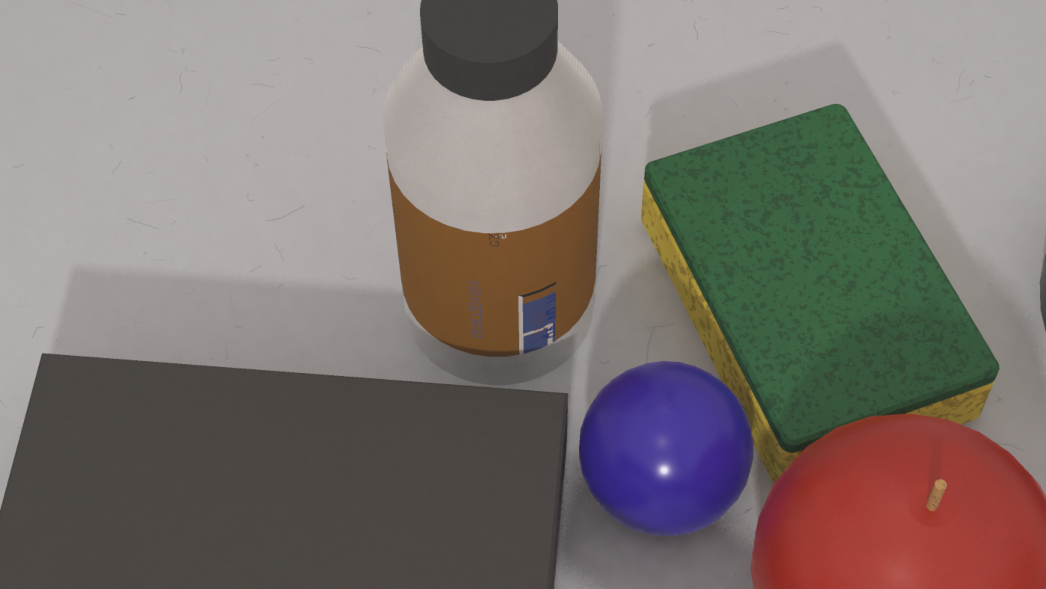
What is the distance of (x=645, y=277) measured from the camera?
0.507 meters

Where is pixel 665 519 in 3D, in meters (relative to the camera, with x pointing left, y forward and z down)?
(-0.034, 0.441, 0.053)

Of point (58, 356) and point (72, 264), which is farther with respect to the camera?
point (72, 264)

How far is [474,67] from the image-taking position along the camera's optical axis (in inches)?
15.55

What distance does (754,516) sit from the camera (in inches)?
18.45

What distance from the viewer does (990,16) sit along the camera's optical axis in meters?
0.555

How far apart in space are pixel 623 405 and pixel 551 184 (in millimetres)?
58

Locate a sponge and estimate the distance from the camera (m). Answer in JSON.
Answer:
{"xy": [812, 283], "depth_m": 0.475}

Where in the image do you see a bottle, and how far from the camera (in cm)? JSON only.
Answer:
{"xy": [494, 189], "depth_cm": 41.7}

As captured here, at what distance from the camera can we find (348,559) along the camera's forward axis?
1.414ft

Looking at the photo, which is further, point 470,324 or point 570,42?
point 570,42

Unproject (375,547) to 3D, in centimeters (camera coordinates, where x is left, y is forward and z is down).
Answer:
(3.4, 43.2, 5.9)

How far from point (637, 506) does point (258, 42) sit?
0.654ft

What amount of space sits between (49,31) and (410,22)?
10.8cm

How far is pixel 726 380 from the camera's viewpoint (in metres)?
0.483

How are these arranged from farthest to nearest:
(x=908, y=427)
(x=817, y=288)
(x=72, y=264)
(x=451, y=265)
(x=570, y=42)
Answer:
1. (x=570, y=42)
2. (x=72, y=264)
3. (x=817, y=288)
4. (x=451, y=265)
5. (x=908, y=427)

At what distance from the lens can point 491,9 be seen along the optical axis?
1.316ft

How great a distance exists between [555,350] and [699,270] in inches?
1.68

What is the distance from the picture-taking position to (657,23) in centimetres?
55.5
